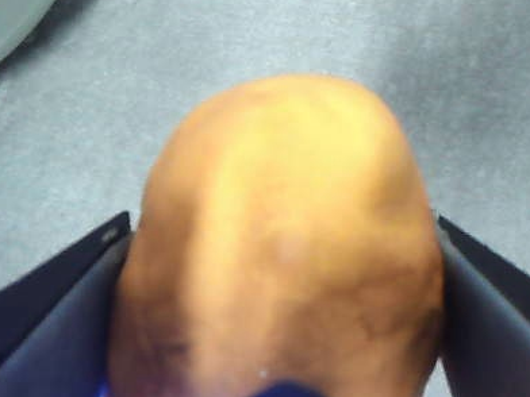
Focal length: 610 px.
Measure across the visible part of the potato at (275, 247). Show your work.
Physical size ≈ 5.2 cm
Endpoints: (275, 77), (275, 381)
Size in the image = 381 − 77 = 304 px
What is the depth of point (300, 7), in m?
0.29
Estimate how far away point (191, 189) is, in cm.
9.8
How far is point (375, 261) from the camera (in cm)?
9.3
